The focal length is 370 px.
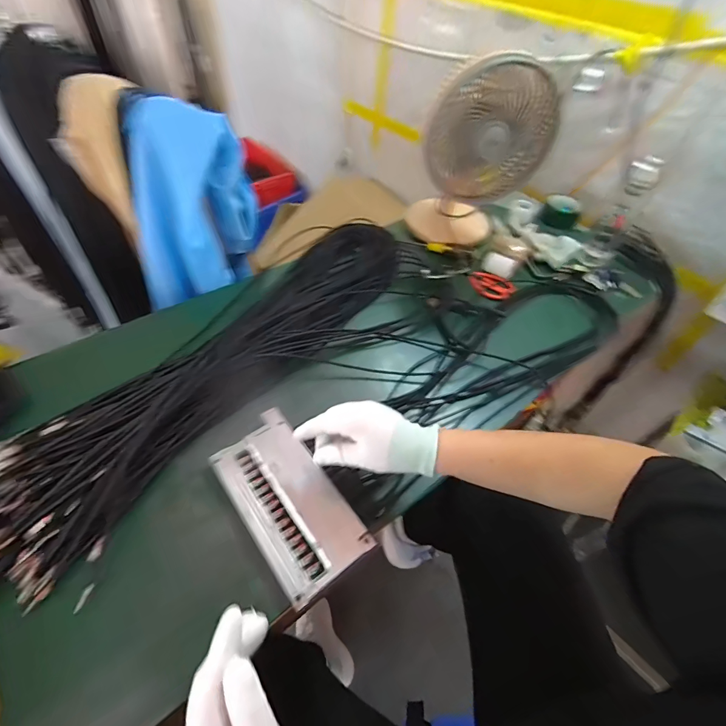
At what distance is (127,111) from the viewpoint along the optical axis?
1.824ft

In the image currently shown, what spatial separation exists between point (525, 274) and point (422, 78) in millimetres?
1009

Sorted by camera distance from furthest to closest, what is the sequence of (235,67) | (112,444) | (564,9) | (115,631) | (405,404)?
(235,67) > (564,9) > (405,404) > (112,444) > (115,631)

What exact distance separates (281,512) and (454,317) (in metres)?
0.452

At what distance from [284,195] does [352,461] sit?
2020mm

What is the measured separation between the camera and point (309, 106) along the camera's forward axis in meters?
1.700

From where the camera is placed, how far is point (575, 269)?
782mm

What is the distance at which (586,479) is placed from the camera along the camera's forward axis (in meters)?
0.356

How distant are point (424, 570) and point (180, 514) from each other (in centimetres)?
83.9

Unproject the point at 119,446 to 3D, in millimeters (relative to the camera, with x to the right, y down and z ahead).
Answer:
(-280, 96, 425)

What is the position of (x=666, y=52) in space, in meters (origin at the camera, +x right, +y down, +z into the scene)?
(0.589, -0.602, 0.717)

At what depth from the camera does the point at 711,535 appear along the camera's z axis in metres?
0.257

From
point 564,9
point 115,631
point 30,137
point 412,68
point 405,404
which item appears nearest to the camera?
point 115,631

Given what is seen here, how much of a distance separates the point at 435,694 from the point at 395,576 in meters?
0.284

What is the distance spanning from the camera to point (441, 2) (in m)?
1.147

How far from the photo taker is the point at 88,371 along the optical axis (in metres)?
0.574

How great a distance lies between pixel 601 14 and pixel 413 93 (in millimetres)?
671

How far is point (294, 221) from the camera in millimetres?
1606

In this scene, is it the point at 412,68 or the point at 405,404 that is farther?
the point at 412,68

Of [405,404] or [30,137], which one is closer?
[405,404]

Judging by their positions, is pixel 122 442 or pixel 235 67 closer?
pixel 122 442

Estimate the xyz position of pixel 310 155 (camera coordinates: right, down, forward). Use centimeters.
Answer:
(-26.2, -103.2, 184.1)

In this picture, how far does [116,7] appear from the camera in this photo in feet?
2.543
